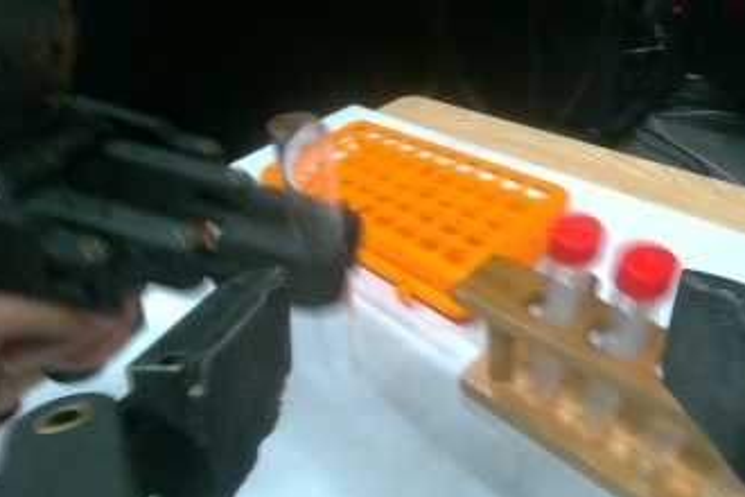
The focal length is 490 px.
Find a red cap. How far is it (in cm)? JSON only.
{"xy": [576, 231], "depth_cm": 18.3}
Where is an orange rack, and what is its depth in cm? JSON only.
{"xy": [454, 208], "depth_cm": 35.2}
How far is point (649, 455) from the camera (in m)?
0.220
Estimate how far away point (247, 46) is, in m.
1.149
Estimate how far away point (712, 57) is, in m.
1.732
